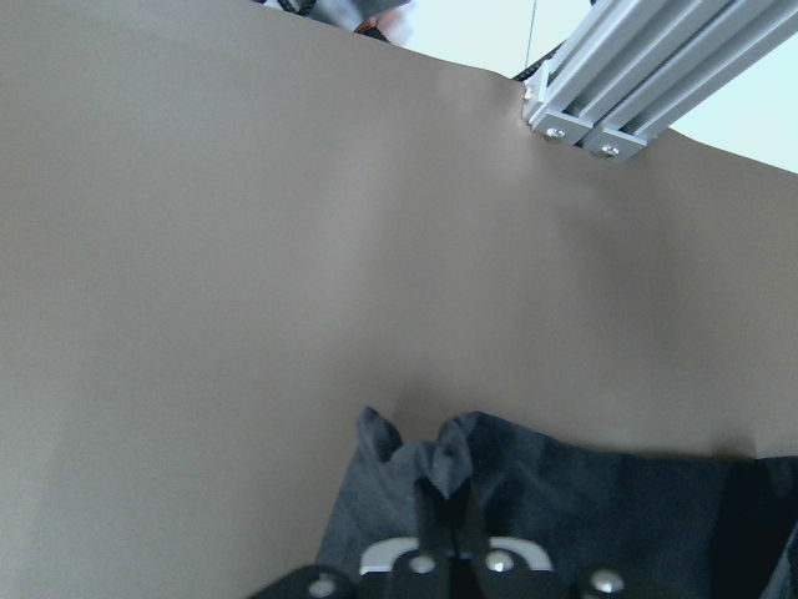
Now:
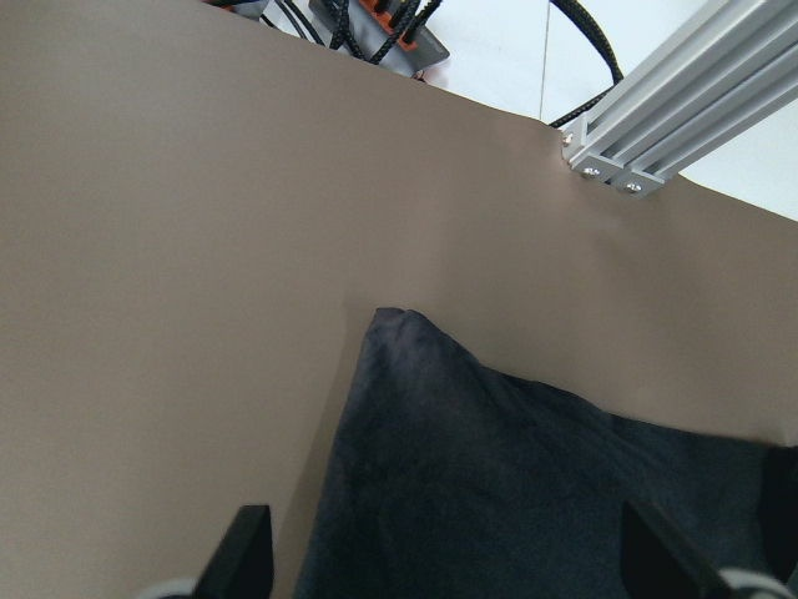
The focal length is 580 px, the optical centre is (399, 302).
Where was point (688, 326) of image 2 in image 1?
[677, 315]
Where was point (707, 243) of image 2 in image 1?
[706, 214]
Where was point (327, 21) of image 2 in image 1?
out of view
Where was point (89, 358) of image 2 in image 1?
out of view
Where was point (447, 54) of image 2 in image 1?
out of view
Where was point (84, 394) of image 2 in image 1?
out of view
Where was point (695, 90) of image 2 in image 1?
[663, 25]
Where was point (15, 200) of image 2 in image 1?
out of view
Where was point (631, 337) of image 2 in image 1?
[602, 332]
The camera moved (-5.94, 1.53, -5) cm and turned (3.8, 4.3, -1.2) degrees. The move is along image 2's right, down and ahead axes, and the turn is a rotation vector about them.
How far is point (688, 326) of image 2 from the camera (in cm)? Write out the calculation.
Same point in image 1: (677, 315)
Lens distortion: small
With the camera's turn undone = (677, 315) rotated by (-3.8, -4.3, 1.2) degrees = (625, 358)
Parallax in x = 625 − 688 = -63 px
Pixels from centre = 625 − 399 = 226 px
Depth = (focal length × move right − pixels from centre × move ahead) ÷ parallax = (580 × (-5.94) − 226 × (-5)) ÷ (-63) = (-3445.2 − (-1130)) ÷ (-63) = -2315.2 ÷ (-63) = 36.7 cm
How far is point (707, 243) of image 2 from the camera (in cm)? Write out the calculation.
Same point in image 1: (706, 214)
Lens distortion: small
With the camera's turn undone = (706, 214) rotated by (-3.8, -4.3, 1.2) degrees = (652, 261)
Parallax in x = 652 − 707 = -55 px
Pixels from centre = 652 − 399 = 253 px
Depth = (focal length × move right − pixels from centre × move ahead) ÷ parallax = (580 × (-5.94) − 253 × (-5)) ÷ (-55) = (-3445.2 − (-1265)) ÷ (-55) = -2180.2 ÷ (-55) = 39.6 cm
